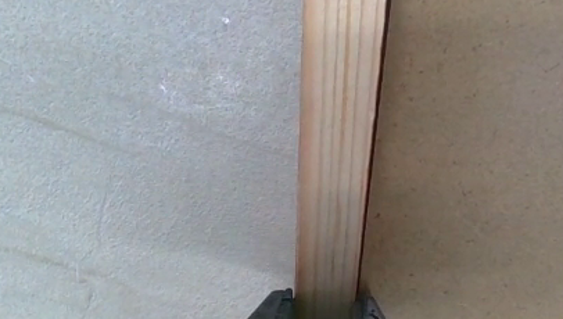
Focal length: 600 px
Question: how far between point 160,107 and point 307,268
[mm] Use a full sentence.
Answer: Measured point to point, point 160,107 and point 307,268 are 50 millimeters apart.

Question: What distance separates point 137,135 from the camera? [mm] Use a full sentence.
Answer: In this image, the depth of point 137,135 is roughly 145 millimeters.

Question: depth from camera for point 261,95
[mm] Use a full sentence.
Answer: Point 261,95 is at a depth of 134 millimeters.

Question: quick q: point 160,107 under 300 millimeters from the cam?
Answer: Yes.

Question: Camera-to-point 468,139 range? [mm] Use a full sentence.
Answer: Relative to the camera, point 468,139 sits at a depth of 129 millimeters.

Question: the depth at point 302,264? [mm] Use a full sentence.
Answer: The photo places point 302,264 at a depth of 141 millimeters.

